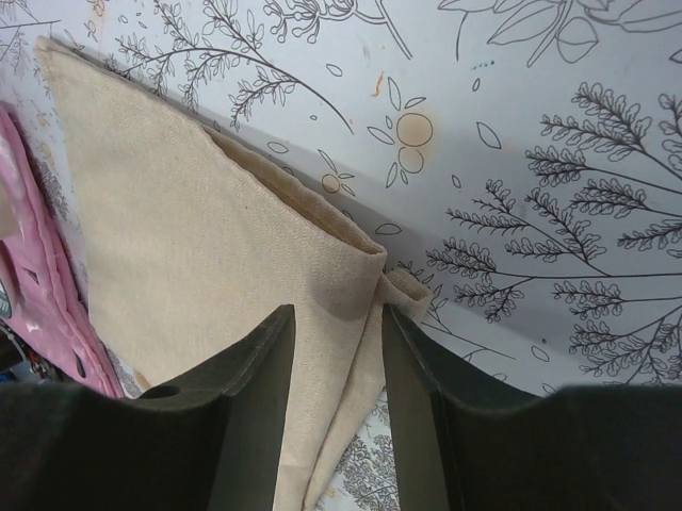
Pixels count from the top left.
**After going 10cm forward, am I still short of the fabric at (205, 236)?
(a) Yes (b) No**
b

**Looking down from my wrist, is the fabric at (205, 236) off to my left?
(a) No (b) Yes**
b

